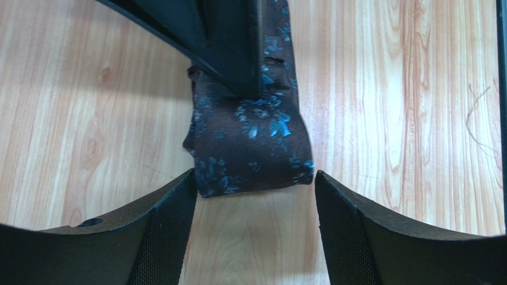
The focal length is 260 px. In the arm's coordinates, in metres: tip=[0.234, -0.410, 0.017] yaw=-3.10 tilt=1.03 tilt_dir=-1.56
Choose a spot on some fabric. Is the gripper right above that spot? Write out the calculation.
Fabric: pixel (247, 141)
Where the gripper would land: (255, 177)
Gap right in the image ≈ -0.005 m
Gap up in the image ≈ 0.016 m
Image right, in the arm's axes = (cos(yaw), sin(yaw)) = (cos(-3.10), sin(-3.10)) = (-0.999, -0.042)
Image up, in the arm's axes = (-sin(yaw), cos(yaw)) = (0.042, -0.999)
Move = gap right × image right + gap up × image up = -0.005 × (-0.999, -0.042) + 0.016 × (0.042, -0.999) = (0.006, -0.016) m
Target = tip + move = (0.234, -0.410) + (0.006, -0.016) = (0.240, -0.426) m
Length of the move = √(0.006² + (-0.016)²) = 0.017 m
Lined up (within 0.02 m)? 0.017 < 0.02, so yes
